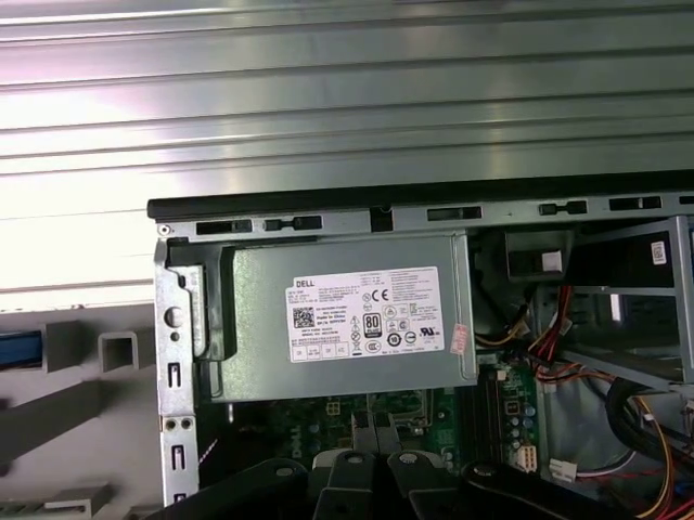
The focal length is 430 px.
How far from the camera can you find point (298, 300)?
216 millimetres

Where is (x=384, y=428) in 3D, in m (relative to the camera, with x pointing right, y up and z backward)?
(0.013, -0.055, -0.144)

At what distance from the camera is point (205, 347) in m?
0.201

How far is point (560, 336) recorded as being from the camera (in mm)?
332

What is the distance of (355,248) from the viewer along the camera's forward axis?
21.7cm

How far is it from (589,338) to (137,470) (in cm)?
39.3

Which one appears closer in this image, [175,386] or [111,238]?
[175,386]

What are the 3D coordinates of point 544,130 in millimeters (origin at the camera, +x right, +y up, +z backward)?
(180, 123, -387)

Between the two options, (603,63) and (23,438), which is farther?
(603,63)

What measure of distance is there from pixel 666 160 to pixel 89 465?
1.890ft

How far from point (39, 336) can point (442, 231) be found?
0.313m

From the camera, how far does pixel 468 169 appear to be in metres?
0.384

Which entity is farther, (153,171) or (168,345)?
(153,171)

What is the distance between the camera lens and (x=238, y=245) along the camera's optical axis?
0.695ft

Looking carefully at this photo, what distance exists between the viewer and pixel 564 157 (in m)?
0.387

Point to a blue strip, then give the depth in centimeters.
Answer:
(20,347), 30.7 centimeters

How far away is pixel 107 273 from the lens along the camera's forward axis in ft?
1.221

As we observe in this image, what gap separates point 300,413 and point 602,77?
0.404 m
